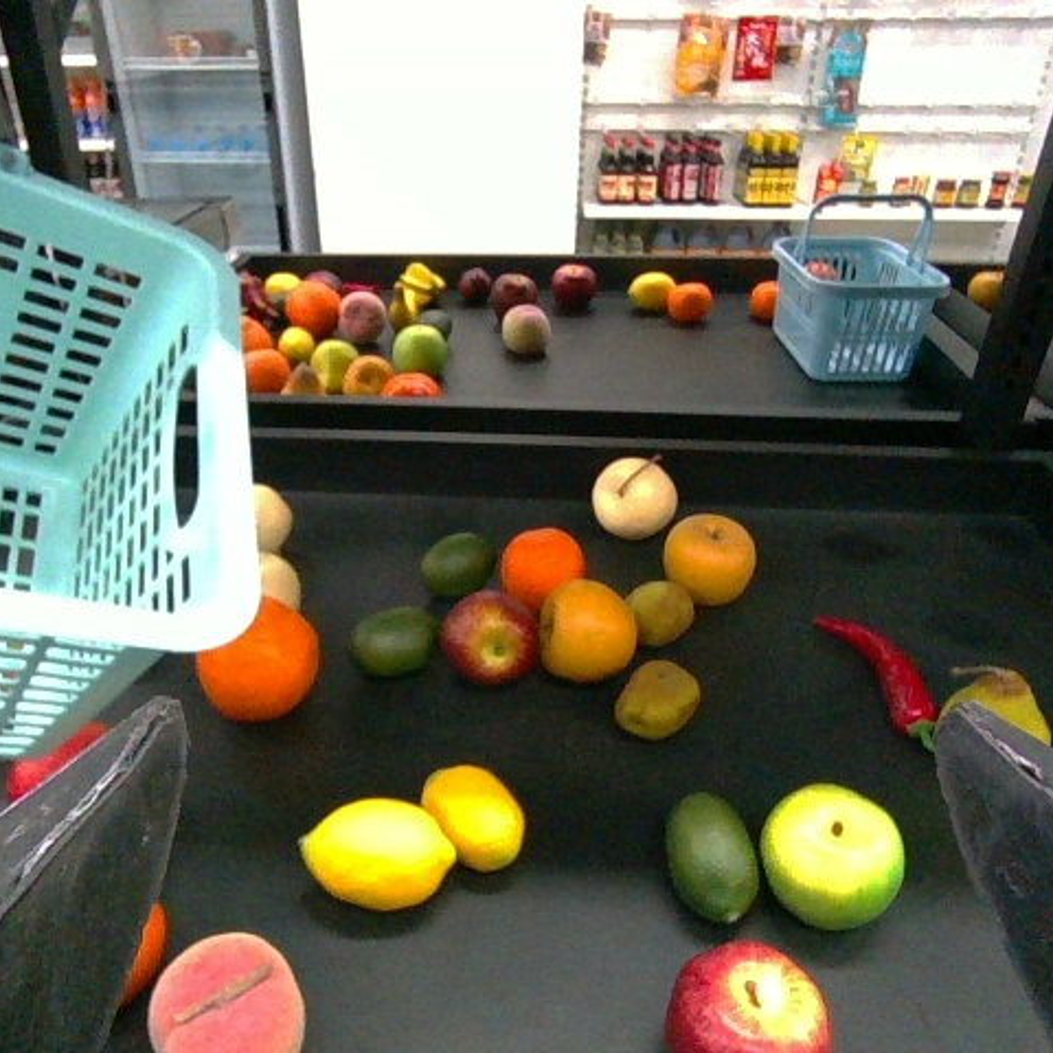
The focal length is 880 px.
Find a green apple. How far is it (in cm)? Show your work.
Pixel: (830, 843)
Edges: (831, 784), (831, 929)
Apparent size = 929 - 784 = 145 px
Physical size ≈ 8.7 cm
Depth = focal length × physical size / apparent size = 880 × 8.7 / 145 = 52.8 cm
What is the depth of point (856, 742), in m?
0.684
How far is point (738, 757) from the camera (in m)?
0.672
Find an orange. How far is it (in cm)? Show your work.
Pixel: (255, 678)
Edges: (215, 707), (310, 626)
Apparent size = √((310 - 215)² + (707 - 626)²) = 125 px
Physical size ≈ 9.6 cm
Depth = focal length × physical size / apparent size = 880 × 9.6 / 125 = 67.6 cm
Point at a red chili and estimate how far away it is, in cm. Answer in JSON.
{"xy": [904, 689], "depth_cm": 69.1}
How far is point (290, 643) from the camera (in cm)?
68.3
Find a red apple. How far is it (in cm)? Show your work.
Pixel: (742, 999)
Edges: (672, 997), (821, 997)
Apparent size = 821 - 672 = 149 px
Physical size ≈ 7.5 cm
Depth = focal length × physical size / apparent size = 880 × 7.5 / 149 = 44.3 cm
